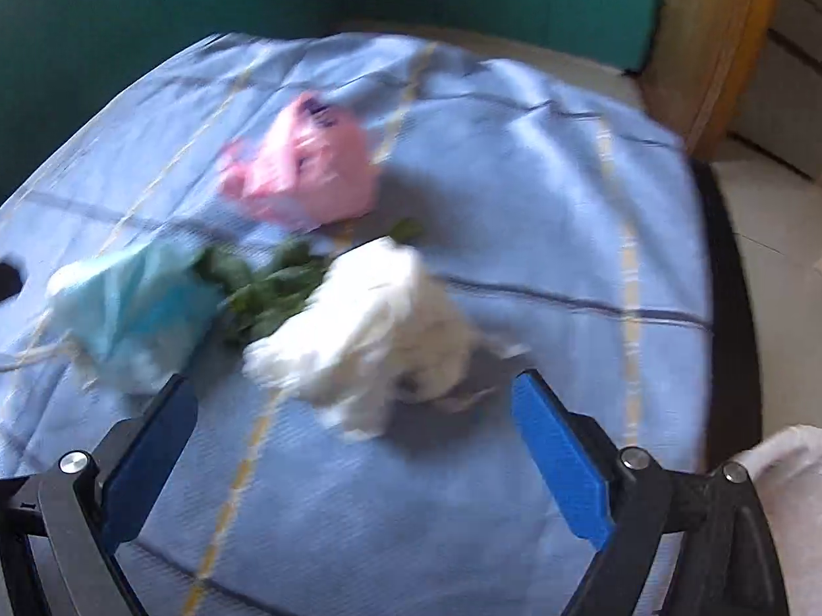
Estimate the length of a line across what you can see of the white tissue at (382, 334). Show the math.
Actual size ≈ 6.3 cm
Endpoints: (313, 405), (437, 280)
Size in the image = √((437 - 313)² + (405 - 280)²) = 176 px
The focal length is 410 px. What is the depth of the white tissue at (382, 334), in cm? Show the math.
Distance = focal length · actual size / size in the image = 410 · 6.3 / 176 = 14.7 cm
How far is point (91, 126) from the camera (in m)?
0.330
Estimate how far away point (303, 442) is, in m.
0.151
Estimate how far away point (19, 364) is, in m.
0.176
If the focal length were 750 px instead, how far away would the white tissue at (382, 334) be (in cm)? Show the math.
Distance = focal length · actual size / size in the image = 750 · 6.3 / 176 = 26.8 cm
